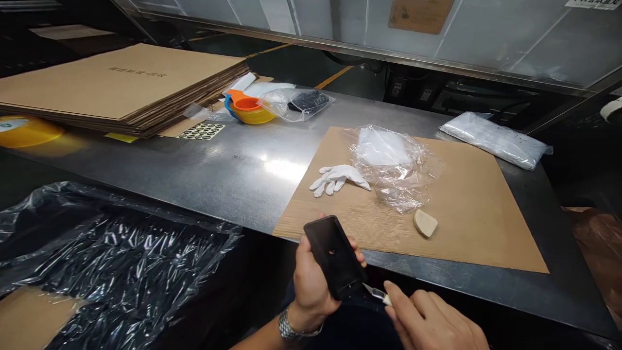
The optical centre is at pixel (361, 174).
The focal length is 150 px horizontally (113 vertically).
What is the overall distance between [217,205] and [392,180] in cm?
40.1

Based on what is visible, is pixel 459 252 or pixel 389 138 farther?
pixel 389 138

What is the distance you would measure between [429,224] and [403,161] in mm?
213

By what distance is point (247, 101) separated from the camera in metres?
0.48

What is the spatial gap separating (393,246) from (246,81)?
0.82 metres

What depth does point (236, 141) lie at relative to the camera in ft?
1.46

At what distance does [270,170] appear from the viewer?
39.5 cm

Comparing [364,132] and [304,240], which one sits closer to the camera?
[304,240]

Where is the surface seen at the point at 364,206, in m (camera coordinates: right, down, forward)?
(0.007, 0.096, 0.350)

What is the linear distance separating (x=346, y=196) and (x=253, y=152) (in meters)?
0.31

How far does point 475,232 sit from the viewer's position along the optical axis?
33.7 centimetres

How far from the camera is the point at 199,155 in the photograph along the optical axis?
15.99 inches

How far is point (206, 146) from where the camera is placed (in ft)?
1.40

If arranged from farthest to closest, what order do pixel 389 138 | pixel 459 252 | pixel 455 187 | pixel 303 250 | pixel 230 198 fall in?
pixel 389 138, pixel 455 187, pixel 230 198, pixel 459 252, pixel 303 250

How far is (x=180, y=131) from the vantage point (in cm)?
45.0

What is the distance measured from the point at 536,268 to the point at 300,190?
1.771ft

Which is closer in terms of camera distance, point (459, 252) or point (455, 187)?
point (459, 252)

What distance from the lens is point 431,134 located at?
54.3 centimetres

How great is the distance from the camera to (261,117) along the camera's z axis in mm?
495

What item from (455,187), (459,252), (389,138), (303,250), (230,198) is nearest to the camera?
(303,250)

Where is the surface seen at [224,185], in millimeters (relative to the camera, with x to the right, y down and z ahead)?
(-321, 32, 364)

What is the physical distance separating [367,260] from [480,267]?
221 mm

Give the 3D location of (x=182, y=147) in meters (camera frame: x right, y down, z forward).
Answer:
(-0.484, -0.097, 0.419)
